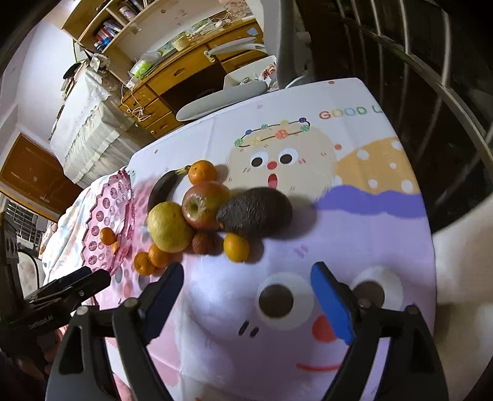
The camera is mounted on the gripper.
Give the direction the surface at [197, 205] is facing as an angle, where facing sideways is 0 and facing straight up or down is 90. 63°.
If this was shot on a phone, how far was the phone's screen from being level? 36°.
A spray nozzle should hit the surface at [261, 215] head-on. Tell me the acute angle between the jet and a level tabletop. 57°.
